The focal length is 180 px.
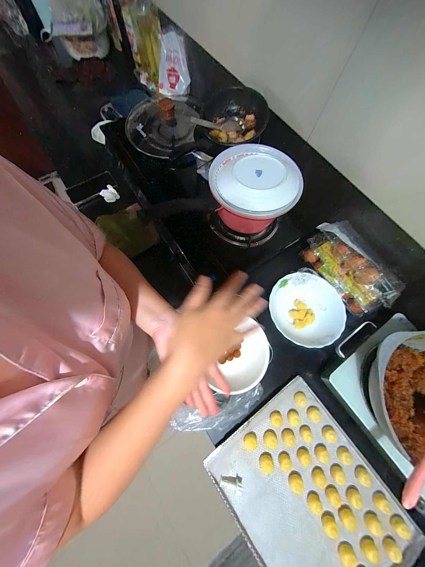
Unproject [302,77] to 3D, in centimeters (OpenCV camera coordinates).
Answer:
(20.5, -46.7, 41.6)

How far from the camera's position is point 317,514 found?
0.39 meters

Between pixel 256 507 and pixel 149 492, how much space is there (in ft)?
4.63

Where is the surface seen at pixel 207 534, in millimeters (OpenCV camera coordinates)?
(-30, 1479, 1083)

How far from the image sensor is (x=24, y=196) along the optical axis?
0.17m

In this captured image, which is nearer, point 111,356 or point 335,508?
point 111,356

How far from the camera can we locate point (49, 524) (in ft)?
0.58

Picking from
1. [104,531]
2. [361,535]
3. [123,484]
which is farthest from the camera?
[104,531]

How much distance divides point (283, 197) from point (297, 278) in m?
0.24

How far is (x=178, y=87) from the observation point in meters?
0.76

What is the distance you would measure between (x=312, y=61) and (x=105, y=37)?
1.12 metres

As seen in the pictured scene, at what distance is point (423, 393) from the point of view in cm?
40.4

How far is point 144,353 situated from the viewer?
429 mm

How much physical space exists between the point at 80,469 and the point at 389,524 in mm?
661

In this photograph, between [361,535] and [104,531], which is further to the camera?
[104,531]

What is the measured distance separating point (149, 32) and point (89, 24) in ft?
1.22

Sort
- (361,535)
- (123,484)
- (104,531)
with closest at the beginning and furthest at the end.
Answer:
(123,484)
(361,535)
(104,531)

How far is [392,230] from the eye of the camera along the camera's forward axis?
16.28 inches

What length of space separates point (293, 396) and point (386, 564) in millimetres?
340

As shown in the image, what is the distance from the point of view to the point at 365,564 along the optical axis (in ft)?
1.26

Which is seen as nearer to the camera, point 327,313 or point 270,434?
point 270,434

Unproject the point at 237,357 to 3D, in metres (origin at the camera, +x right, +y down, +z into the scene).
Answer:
(0.064, 0.187, 0.467)

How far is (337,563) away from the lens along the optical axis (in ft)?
1.25
